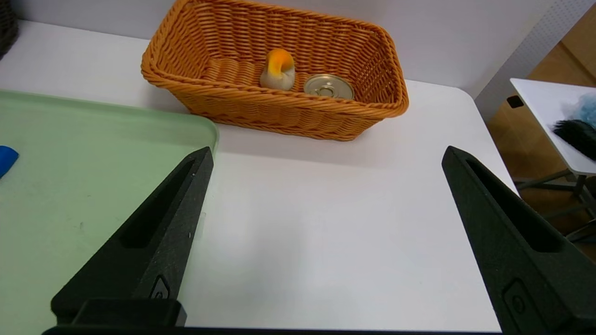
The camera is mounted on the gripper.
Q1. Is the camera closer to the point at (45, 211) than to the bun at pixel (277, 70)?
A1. yep

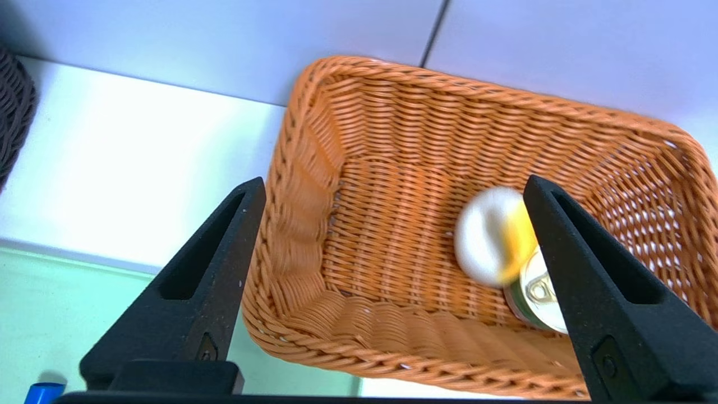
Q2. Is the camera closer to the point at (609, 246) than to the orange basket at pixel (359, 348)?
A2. yep

